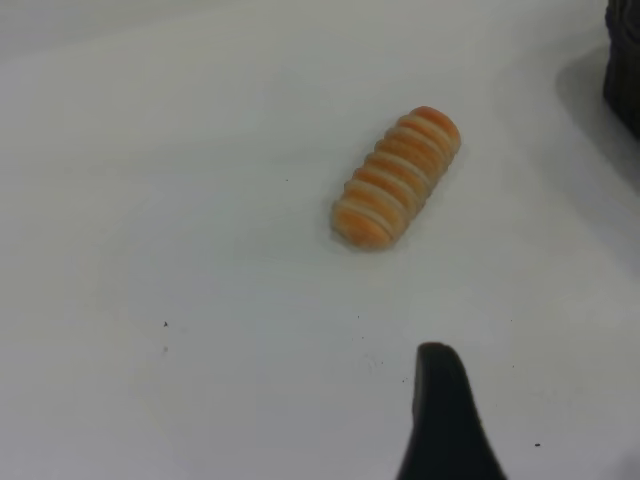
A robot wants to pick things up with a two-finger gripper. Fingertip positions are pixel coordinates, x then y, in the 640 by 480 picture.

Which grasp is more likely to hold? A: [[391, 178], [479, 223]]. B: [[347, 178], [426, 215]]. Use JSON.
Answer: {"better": "B", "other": "finger_hits_object"}

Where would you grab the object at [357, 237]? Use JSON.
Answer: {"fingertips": [[355, 159], [438, 205]]}

